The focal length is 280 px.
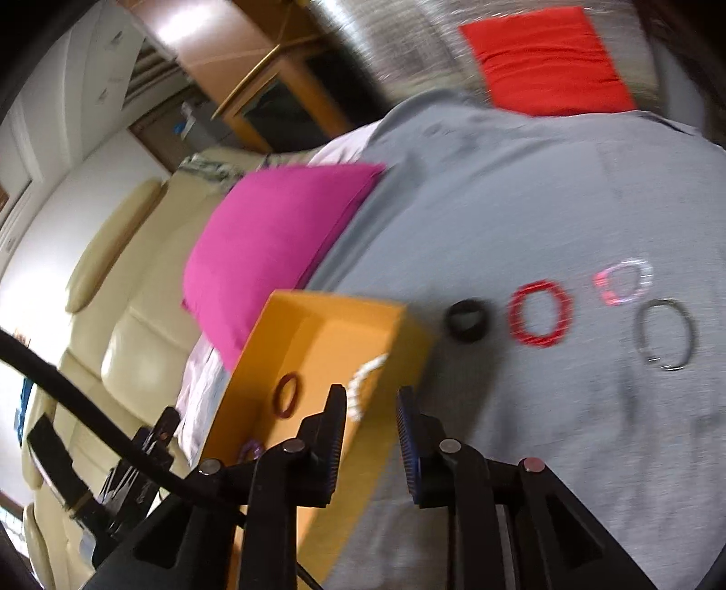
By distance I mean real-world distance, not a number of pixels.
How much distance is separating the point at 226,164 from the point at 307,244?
0.704 metres

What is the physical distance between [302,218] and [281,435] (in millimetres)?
293

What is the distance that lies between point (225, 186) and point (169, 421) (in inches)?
31.45

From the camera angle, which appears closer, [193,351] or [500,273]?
[500,273]

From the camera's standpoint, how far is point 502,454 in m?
0.164

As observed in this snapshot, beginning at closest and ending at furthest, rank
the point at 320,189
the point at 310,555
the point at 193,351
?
the point at 310,555 → the point at 320,189 → the point at 193,351

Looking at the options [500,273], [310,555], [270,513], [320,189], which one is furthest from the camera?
[320,189]

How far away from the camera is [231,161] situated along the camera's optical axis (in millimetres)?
780

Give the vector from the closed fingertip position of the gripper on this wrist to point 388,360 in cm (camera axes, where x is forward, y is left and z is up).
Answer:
(6.1, -1.3, 0.9)

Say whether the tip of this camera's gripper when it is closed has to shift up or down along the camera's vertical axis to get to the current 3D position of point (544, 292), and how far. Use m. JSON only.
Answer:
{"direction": "up", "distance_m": 0.061}

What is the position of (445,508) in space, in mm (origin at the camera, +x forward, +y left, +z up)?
(161, -56, -136)

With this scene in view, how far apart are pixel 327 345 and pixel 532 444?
0.754 ft

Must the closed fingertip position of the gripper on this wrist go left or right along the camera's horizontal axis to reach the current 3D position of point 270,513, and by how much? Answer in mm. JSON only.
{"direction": "left", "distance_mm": 24}

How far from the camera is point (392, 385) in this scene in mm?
198

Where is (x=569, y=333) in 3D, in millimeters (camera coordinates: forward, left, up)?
(179, -160, -11)

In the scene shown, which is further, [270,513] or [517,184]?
[517,184]

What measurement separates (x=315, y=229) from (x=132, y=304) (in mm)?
551

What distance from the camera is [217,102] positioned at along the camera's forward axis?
0.703 metres

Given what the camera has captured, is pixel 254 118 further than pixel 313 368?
Yes

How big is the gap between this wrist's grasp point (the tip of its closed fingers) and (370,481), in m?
0.114

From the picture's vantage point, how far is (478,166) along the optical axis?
363mm

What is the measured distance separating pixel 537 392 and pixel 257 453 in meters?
0.299

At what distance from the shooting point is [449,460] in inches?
2.78

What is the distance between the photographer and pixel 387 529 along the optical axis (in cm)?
17.3

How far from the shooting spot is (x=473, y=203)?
12.80 inches

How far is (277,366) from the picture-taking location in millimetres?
342

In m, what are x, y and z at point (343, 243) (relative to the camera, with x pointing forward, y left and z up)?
(0.396, 0.035, 0.111)
